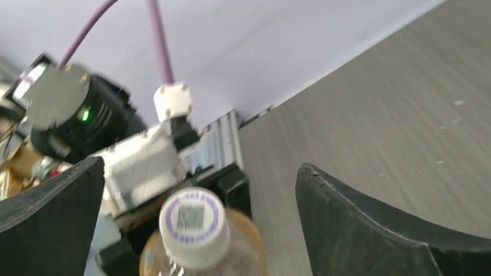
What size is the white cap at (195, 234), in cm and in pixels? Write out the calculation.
Real span ~ 3.4 cm
Opposite edges: (184, 189), (204, 266)
Apparent span = sqrt((204 - 184)**2 + (266 - 189)**2) = 80 px
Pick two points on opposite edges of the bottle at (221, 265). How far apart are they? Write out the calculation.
Real span ~ 6.5 cm
Opposite edges: (140, 265), (267, 265)
Apparent span = 267 - 140 = 127 px
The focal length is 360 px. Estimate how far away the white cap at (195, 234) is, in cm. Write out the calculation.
Distance from the camera = focal length * real span / apparent span = 360 * 3.4 / 80 = 15.3 cm
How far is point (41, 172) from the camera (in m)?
3.386
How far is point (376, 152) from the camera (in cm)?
52.2
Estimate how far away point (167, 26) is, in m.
0.715
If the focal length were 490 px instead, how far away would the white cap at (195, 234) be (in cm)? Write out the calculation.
Distance from the camera = focal length * real span / apparent span = 490 * 3.4 / 80 = 20.8 cm
